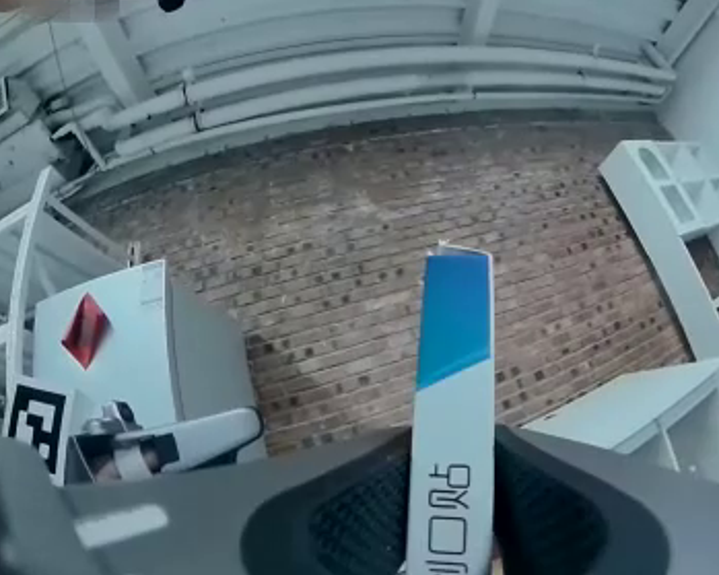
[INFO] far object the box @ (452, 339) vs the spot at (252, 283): the spot at (252, 283)
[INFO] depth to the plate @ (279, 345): not visible
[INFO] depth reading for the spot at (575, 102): 1.76 metres
